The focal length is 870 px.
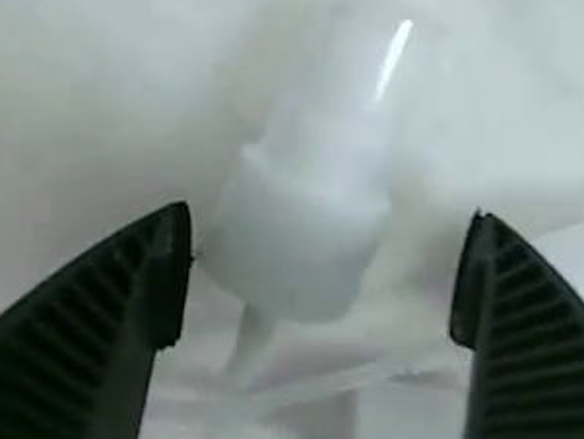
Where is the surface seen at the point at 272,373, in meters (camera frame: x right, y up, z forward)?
(-0.004, -0.028, 0.165)

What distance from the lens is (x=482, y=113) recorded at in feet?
0.464

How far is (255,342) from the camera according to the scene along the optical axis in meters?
0.162

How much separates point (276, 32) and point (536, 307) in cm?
5.8

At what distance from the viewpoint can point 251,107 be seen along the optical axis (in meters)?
0.143

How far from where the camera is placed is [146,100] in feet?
0.471

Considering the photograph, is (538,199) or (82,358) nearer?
(82,358)

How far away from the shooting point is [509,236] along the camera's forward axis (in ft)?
0.421

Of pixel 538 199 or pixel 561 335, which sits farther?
pixel 538 199

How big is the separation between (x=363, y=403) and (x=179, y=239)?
0.054 meters

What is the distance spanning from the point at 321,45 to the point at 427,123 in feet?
0.071

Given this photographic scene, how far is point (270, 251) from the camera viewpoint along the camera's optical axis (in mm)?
139

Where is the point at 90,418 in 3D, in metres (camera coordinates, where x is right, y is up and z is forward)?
(-0.022, -0.022, 0.097)

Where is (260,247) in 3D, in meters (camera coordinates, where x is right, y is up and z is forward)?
(-0.005, -0.004, 0.140)

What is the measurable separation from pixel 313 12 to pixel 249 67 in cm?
1.4

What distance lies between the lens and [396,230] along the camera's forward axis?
0.151m

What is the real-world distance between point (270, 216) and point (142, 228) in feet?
0.069

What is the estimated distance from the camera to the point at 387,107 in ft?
0.461

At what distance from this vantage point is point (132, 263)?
0.408 feet

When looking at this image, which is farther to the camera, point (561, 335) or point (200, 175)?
point (200, 175)

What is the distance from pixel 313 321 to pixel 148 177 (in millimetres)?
37
